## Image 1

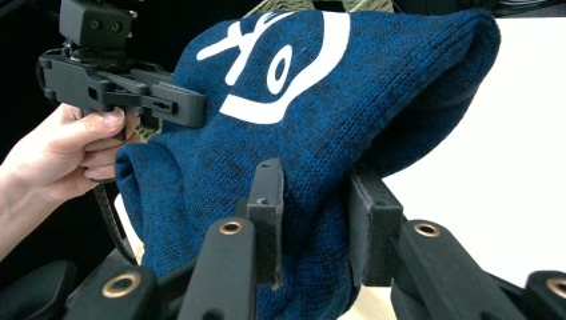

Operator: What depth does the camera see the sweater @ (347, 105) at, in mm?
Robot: 84
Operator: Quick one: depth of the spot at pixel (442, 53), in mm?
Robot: 75
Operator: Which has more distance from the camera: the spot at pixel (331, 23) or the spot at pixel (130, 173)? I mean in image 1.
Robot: spot at pixel (130, 173)
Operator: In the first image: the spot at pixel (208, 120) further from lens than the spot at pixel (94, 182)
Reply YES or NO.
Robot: NO
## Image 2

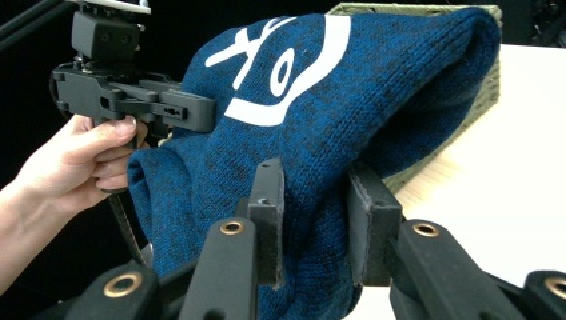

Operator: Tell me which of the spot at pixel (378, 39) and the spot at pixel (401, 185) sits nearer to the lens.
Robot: spot at pixel (378, 39)
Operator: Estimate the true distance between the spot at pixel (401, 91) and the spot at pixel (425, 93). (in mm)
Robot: 17
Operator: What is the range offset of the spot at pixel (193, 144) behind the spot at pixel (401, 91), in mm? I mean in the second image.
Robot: 141
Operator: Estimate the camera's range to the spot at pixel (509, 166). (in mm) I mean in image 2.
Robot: 301
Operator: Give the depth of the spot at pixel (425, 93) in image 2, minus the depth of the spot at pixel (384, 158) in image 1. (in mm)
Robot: -21
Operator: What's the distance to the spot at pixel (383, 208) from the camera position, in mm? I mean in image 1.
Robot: 71
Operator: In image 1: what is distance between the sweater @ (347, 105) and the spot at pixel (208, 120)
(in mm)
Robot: 144
